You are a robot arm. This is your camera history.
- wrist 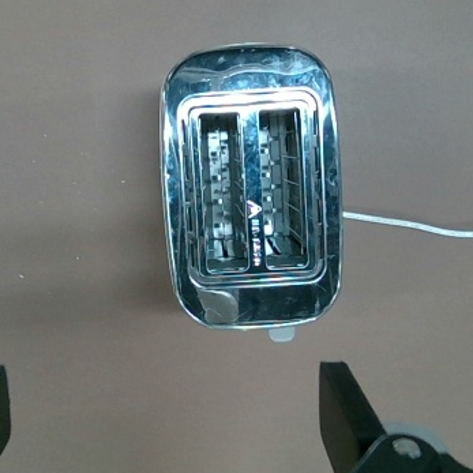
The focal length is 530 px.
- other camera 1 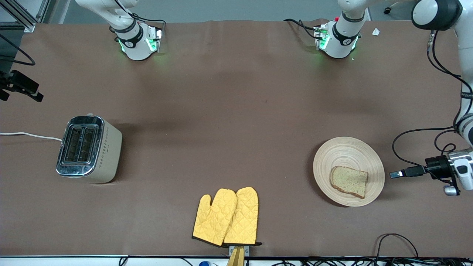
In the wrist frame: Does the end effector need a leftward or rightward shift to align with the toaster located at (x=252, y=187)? right
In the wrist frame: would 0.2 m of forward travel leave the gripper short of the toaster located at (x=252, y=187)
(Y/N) Y
